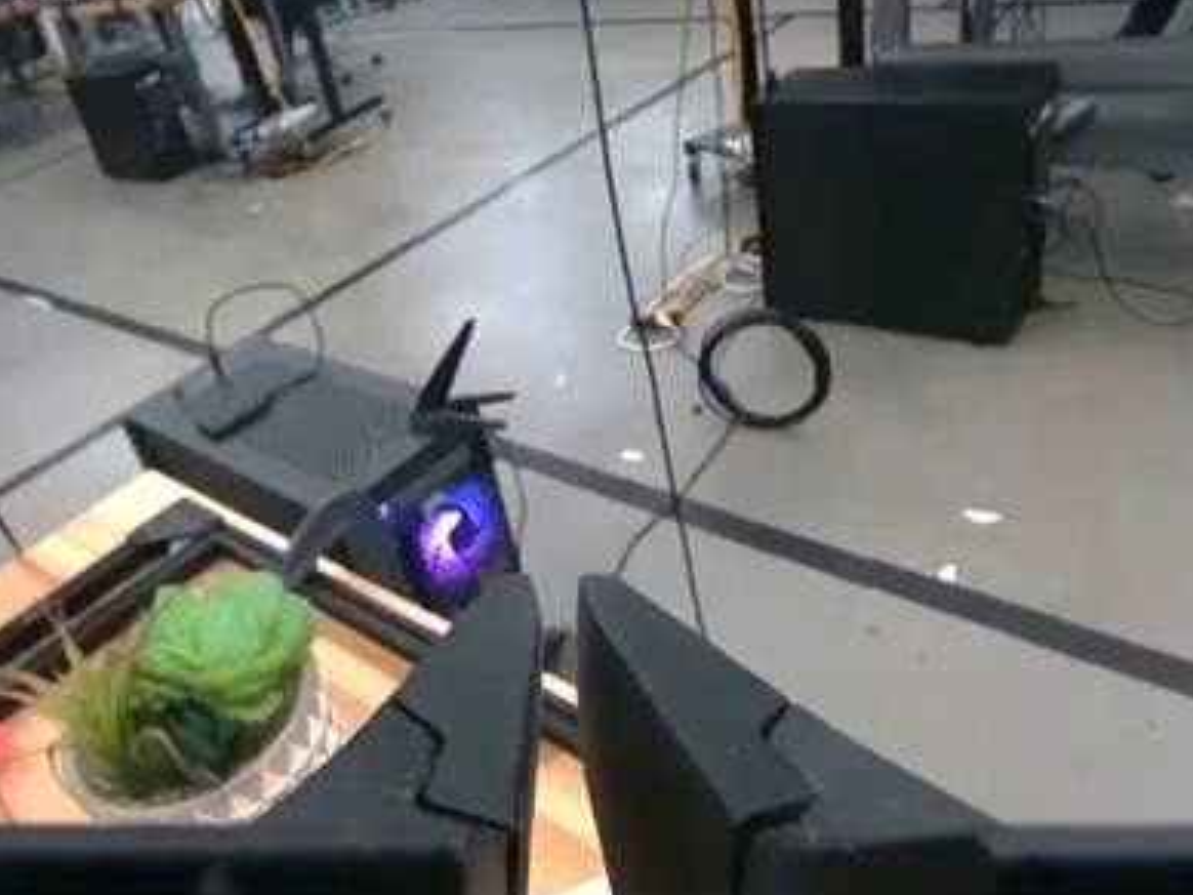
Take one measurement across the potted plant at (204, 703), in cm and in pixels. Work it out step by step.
Actual size ≈ 12.7 cm
Edges: (61, 773), (312, 651)
Apparent size = √((312 − 61)² + (773 − 651)²) = 279 px
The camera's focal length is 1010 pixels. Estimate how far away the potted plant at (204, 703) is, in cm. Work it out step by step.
Distance = focal length × actual size / apparent size = 1010 × 12.7 / 279 = 46.0 cm
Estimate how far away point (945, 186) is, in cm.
219.3
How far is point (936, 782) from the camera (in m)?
1.439
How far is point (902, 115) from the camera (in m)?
2.161
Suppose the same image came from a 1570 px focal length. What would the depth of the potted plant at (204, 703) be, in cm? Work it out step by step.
Distance = focal length × actual size / apparent size = 1570 × 12.7 / 279 = 71.5 cm
